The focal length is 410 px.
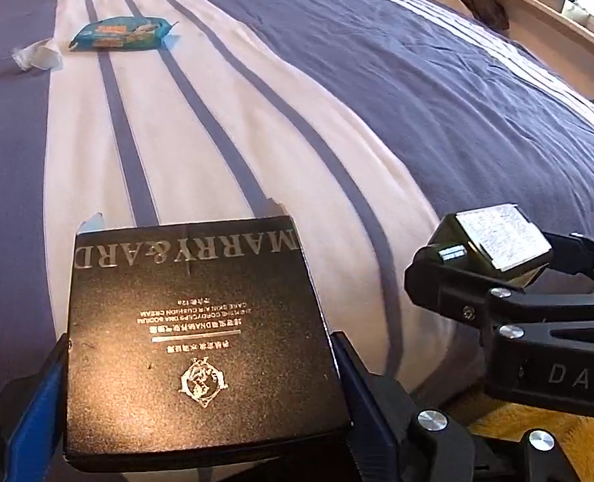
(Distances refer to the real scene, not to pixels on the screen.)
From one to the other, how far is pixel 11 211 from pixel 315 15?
0.449 meters

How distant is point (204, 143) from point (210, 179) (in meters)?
0.033

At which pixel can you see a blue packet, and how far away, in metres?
(123,34), 0.305 metres

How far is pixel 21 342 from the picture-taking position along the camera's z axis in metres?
0.130

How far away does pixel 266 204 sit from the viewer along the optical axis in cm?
19.3

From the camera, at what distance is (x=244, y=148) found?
221 mm

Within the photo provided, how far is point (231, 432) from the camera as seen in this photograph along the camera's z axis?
3.34 inches

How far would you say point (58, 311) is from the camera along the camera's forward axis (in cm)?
14.0

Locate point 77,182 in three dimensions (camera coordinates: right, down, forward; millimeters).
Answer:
(-108, -30, 181)

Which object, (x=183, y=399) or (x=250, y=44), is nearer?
(x=183, y=399)

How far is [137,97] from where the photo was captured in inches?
9.91

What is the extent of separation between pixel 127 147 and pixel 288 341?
0.161 meters

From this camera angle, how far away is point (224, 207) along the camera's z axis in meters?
0.187

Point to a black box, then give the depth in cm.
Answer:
(201, 345), 9.6 cm

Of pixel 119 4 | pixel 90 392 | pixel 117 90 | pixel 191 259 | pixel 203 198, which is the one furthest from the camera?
pixel 119 4

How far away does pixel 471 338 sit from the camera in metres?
0.221

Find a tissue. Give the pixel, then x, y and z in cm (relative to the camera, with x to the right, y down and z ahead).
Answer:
[36, 56], at (-20.4, -15.4, 25.9)

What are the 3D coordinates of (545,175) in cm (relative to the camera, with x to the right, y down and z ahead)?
(20.9, -5.1, 29.2)

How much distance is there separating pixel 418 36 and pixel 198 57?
37.9 centimetres

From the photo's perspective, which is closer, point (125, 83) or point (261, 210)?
point (261, 210)
